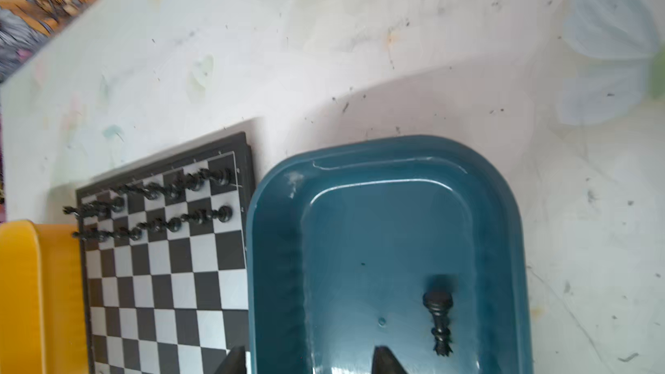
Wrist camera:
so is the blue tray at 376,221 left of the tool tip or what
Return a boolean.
False
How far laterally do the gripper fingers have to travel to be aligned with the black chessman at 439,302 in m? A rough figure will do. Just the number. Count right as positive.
0.09
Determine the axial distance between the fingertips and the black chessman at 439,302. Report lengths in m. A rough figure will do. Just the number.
0.08
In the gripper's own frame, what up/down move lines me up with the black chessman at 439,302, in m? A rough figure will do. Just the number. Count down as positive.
0.05
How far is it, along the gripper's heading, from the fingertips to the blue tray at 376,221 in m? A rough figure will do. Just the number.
0.13
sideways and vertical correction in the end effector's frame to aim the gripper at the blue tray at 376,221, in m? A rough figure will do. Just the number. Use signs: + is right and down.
0.06, 0.02
